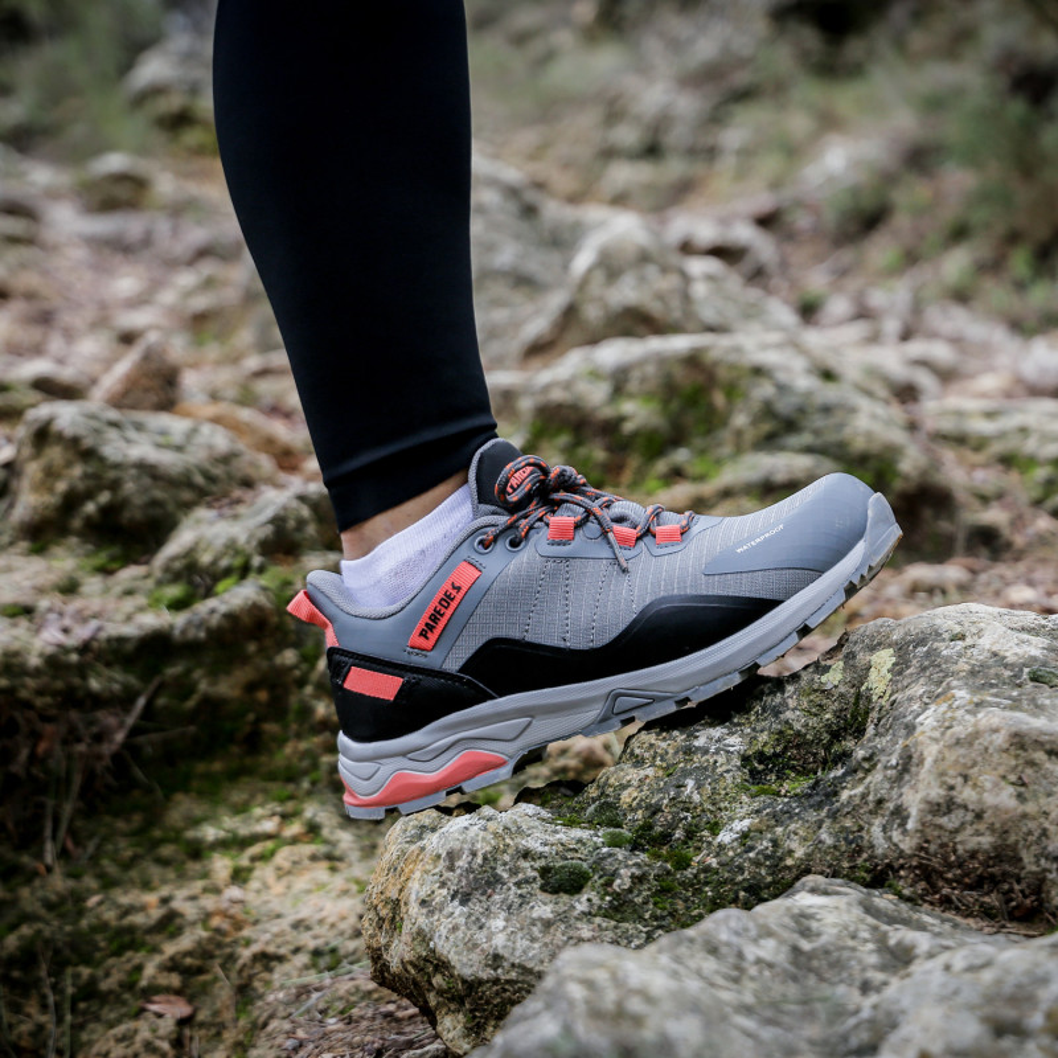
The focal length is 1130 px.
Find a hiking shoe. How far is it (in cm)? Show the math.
Location: (574, 620)
Opposite edges: (336, 705), (892, 515)
Span in pixels = √((892 − 336)² + (705 − 515)²) = 588 px
True span ≈ 27.9 cm
Depth = focal length × true span / span in pixels = 1130 × 27.9 / 588 = 53.6 cm
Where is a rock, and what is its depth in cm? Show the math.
Location: (721, 413)
Opposite edges: (495, 385), (919, 445)
Span in pixels = √((919 − 495)² + (445 − 385)²) = 428 px
True span ≈ 34.3 cm
Depth = focal length × true span / span in pixels = 1130 × 34.3 / 428 = 90.6 cm
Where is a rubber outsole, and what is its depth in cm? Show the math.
Location: (612, 708)
Opposite edges: (351, 815), (898, 541)
Span in pixels = √((898 − 351)² + (815 − 541)²) = 612 px
True span ≈ 28.7 cm
Depth = focal length × true span / span in pixels = 1130 × 28.7 / 612 = 53.0 cm
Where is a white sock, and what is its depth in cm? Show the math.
Location: (407, 554)
Opposite edges: (355, 598), (470, 504)
Span in pixels = √((470 − 355)² + (598 − 504)²) = 149 px
True span ≈ 7.1 cm
Depth = focal length × true span / span in pixels = 1130 × 7.1 / 149 = 53.8 cm
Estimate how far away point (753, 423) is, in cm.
87.0
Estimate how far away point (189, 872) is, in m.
0.627
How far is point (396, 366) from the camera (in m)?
0.509
